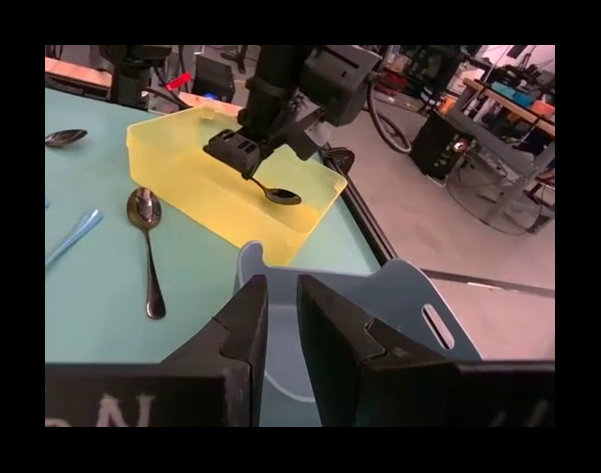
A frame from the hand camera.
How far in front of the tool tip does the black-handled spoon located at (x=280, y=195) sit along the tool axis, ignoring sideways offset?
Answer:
approximately 0.388 meters
